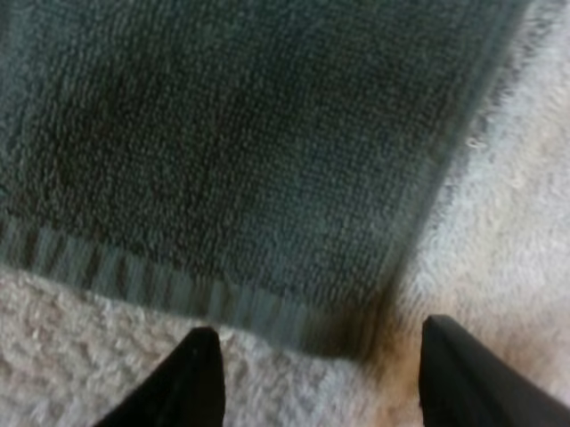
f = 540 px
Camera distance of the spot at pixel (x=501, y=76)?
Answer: Approximately 15.3 centimeters.
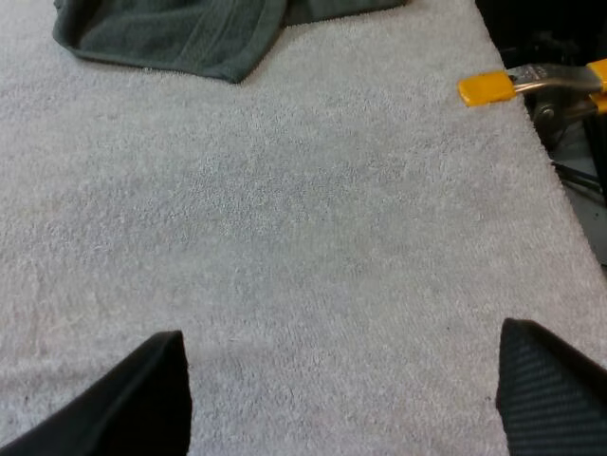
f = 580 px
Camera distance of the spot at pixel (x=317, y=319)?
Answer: Approximately 30.9 centimeters.
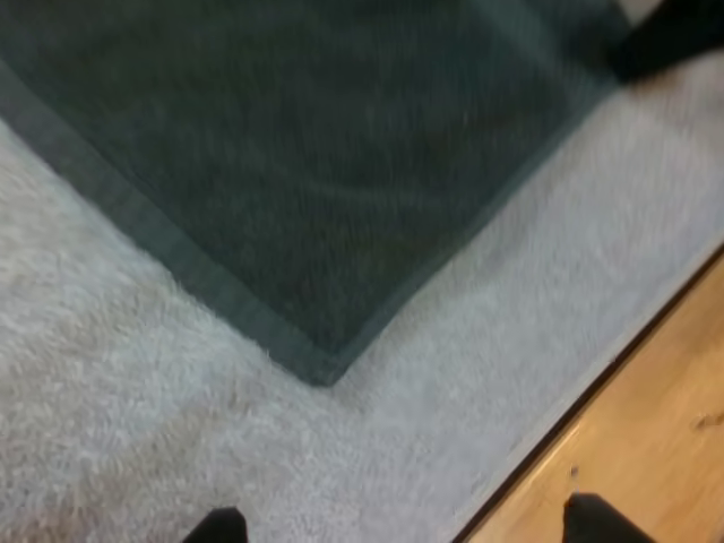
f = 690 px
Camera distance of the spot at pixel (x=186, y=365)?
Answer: Approximately 26.2 centimeters.
